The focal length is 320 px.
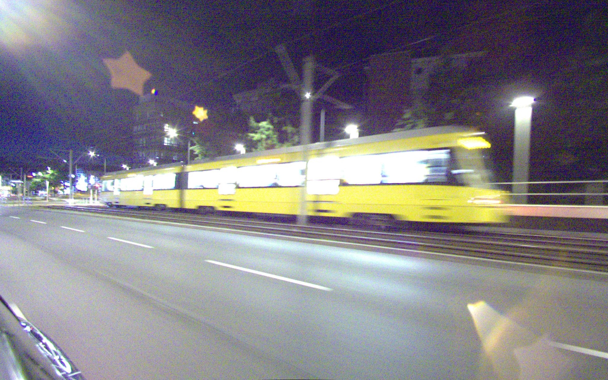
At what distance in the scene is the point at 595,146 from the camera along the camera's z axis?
79.6 ft

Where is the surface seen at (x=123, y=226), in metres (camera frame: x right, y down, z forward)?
(-8.24, 1.71, 14.82)

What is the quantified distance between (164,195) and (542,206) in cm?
2309

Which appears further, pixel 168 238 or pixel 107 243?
pixel 168 238

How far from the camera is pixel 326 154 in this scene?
45.9 feet

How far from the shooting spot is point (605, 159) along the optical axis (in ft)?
77.2

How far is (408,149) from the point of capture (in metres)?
11.5

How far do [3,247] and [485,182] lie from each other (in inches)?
575

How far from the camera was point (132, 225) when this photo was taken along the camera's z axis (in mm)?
15396

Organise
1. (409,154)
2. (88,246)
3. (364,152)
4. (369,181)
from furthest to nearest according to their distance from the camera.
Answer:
(369,181) > (409,154) > (364,152) > (88,246)

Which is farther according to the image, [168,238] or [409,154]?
[409,154]

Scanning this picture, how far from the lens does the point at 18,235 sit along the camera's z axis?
12.0 metres

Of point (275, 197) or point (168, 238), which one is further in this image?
point (275, 197)

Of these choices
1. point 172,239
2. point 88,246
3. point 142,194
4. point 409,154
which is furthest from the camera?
point 142,194

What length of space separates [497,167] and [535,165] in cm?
2112

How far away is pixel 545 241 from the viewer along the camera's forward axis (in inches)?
363

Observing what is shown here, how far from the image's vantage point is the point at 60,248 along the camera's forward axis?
8906mm

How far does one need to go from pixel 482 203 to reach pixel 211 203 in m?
15.1

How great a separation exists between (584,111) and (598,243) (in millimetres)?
16918

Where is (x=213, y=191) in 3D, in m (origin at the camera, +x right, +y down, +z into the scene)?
(-5.39, 0.17, 19.75)

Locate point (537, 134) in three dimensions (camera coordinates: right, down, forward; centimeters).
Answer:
(2042, -452, 2704)

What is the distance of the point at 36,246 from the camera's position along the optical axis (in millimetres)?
9516

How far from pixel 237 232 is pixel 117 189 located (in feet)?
84.0
